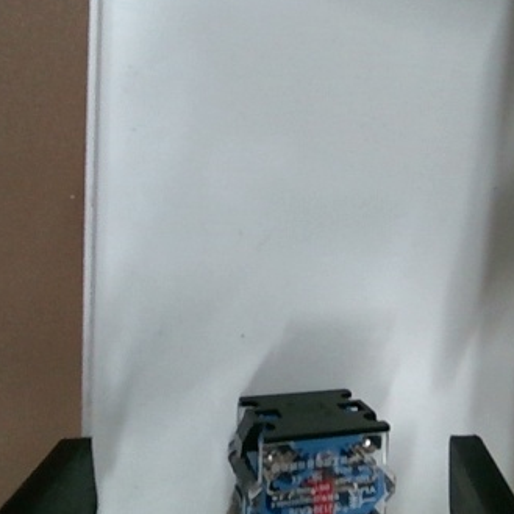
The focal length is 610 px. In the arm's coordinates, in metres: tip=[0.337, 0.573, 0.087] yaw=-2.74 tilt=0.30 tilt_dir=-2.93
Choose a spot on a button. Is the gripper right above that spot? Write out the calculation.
Button: pixel (308, 496)
Where the gripper would land: (271, 449)
Gap right in the image ≈ 0.004 m
Gap up in the image ≈ -0.001 m
Image right, in the arm's axes = (cos(yaw), sin(yaw)) = (cos(-2.74), sin(-2.74)) = (-0.920, -0.391)
Image up, in the arm's axes = (-sin(yaw), cos(yaw)) = (0.391, -0.920)
Move = gap right · image right + gap up · image up = 0.004 · (-0.920, -0.391) + (-0.001) · (0.391, -0.920) = (-0.004, -0.001) m
New position = tip + move = (0.337, 0.573) + (-0.004, -0.001) = (0.333, 0.572) m
Distance to move = √((-0.004)² + (-0.001)²) = 0.004 m
Lined up (within 0.02 m)? 0.004 < 0.02, so yes
